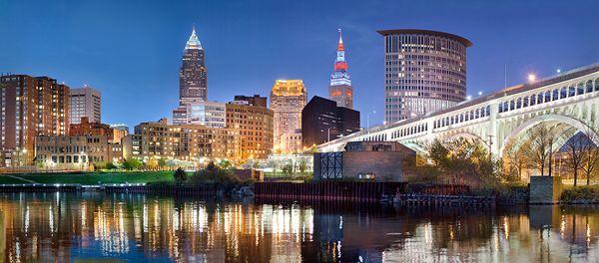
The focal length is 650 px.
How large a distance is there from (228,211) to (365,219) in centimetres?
1868

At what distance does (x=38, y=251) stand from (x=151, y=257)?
7.57 meters

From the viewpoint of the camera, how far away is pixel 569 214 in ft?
196

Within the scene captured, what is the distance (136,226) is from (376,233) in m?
19.9

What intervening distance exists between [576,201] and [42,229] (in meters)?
57.4

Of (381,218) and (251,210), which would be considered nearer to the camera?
(381,218)

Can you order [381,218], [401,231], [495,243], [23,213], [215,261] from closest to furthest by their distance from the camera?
1. [215,261]
2. [495,243]
3. [401,231]
4. [381,218]
5. [23,213]

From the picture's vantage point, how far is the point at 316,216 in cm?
6203

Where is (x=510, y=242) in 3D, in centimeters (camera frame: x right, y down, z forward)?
(1280, 675, 3931)

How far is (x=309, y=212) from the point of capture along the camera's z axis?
223 ft

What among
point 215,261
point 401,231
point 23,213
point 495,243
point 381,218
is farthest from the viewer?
point 23,213

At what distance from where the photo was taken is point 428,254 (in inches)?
1358

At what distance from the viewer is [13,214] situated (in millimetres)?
67375

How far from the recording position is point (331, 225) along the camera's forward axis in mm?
51906

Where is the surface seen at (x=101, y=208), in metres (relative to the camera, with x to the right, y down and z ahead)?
(-24.12, 9.42, 78.94)

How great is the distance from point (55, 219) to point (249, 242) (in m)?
28.1

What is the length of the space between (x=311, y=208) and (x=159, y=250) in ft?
129

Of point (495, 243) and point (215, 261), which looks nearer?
point (215, 261)

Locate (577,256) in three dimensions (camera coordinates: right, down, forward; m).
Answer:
(14.31, 6.45, 33.38)

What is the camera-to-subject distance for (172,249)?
1465 inches

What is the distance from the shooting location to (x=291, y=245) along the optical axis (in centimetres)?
3906

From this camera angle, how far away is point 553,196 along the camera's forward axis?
73.4m
